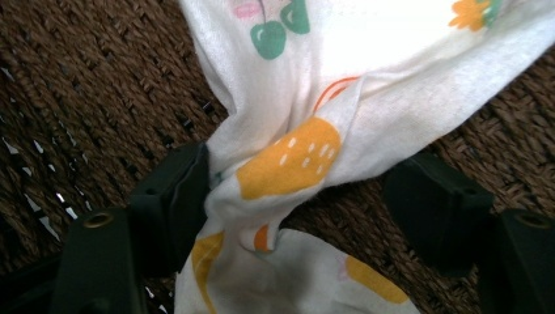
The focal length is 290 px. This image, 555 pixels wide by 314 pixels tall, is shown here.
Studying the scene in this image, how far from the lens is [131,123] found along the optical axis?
131mm

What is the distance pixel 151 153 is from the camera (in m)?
0.132

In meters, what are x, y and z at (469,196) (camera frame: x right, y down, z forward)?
(0.045, 0.009, 0.067)

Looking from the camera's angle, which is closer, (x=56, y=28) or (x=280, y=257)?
(x=280, y=257)

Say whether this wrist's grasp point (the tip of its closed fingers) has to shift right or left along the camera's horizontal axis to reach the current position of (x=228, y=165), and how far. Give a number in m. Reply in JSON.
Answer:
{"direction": "left", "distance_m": 0.026}

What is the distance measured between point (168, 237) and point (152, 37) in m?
0.095

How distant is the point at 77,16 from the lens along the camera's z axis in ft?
0.422

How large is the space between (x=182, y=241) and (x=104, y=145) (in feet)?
0.282

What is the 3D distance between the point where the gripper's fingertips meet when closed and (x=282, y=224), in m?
0.026

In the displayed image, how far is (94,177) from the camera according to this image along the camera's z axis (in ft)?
0.449

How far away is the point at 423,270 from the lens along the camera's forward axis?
12.1 cm

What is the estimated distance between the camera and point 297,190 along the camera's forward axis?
0.084m

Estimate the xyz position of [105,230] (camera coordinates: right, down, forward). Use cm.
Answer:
(-3.8, 1.6, 6.1)

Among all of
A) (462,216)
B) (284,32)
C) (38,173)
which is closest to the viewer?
(462,216)

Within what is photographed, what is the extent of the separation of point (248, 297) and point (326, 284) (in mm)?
29

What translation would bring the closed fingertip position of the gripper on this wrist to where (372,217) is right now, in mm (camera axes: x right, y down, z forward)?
(31, 18, 7)

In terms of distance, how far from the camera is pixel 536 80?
105mm

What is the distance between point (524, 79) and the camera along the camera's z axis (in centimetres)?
10.5

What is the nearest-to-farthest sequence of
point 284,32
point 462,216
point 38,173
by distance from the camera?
1. point 462,216
2. point 284,32
3. point 38,173

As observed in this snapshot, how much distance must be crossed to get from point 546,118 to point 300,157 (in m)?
0.099

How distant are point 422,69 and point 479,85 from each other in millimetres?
16

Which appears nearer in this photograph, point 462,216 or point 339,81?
point 462,216

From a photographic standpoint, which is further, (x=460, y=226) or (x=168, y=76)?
(x=168, y=76)

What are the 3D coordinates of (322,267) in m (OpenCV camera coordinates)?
(0.017, 0.041, 0.106)

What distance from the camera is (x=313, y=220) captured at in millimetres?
125

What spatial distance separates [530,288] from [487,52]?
0.059m

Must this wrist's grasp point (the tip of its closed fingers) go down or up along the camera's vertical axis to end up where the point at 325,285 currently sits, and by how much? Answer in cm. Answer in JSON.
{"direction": "down", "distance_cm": 4.1}
